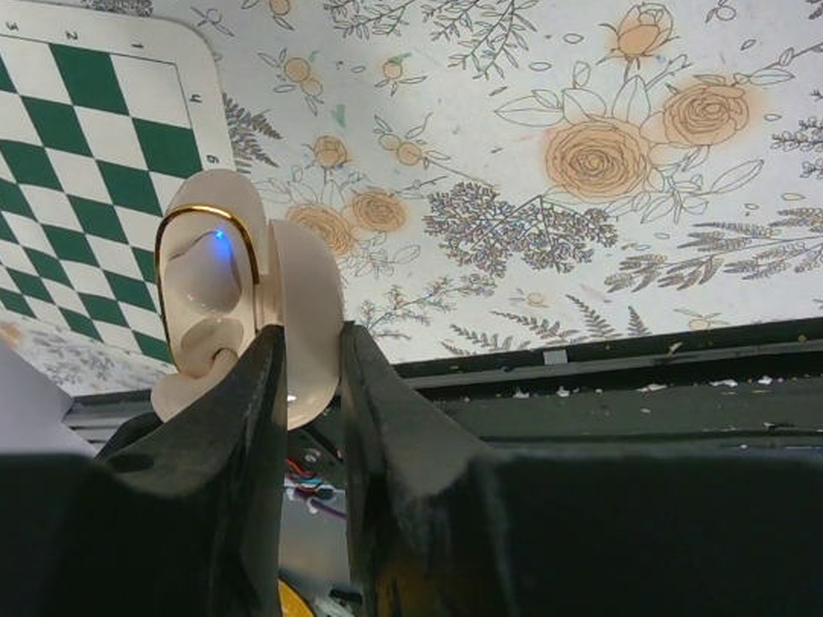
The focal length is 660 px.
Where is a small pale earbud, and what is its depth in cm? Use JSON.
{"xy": [201, 278], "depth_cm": 14.1}
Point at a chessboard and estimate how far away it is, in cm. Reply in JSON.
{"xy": [28, 114], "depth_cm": 37.4}
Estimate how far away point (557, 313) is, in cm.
33.2
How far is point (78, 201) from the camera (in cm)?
42.1
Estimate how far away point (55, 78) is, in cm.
34.3
